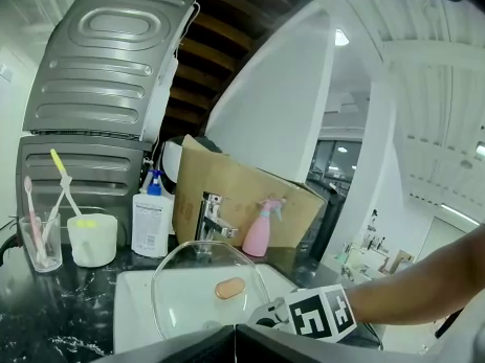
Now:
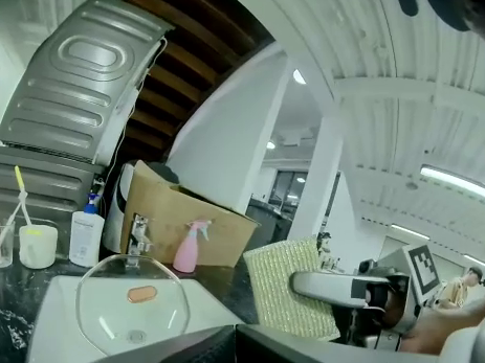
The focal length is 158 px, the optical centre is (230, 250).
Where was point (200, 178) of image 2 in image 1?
[247, 151]
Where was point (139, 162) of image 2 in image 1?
[187, 137]
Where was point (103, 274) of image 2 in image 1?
[174, 265]
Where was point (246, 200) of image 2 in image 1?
[304, 174]
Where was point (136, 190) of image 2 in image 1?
[193, 168]
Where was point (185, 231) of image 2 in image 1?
[257, 211]
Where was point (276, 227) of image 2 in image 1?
[328, 203]
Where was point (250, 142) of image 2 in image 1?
[304, 111]
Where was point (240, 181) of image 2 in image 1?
[296, 154]
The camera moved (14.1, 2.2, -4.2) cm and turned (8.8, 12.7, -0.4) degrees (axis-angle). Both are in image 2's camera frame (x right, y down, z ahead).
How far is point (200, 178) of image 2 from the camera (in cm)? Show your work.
In image 1: (247, 151)
Lens distortion: too large to triangulate
Depth by eye ≈ 139.4 cm
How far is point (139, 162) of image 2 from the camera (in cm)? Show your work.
In image 1: (187, 137)
Lens distortion: too large to triangulate
Depth by eye ≈ 77.6 cm
